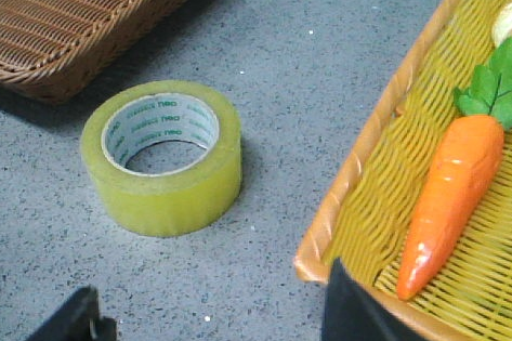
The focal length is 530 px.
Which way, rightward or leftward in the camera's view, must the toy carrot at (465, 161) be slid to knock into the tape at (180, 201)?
Leftward.

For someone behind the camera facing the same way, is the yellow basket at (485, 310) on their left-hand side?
No.

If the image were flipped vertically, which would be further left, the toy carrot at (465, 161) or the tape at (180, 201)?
The tape.

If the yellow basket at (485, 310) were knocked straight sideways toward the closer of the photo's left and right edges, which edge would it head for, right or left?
Right.

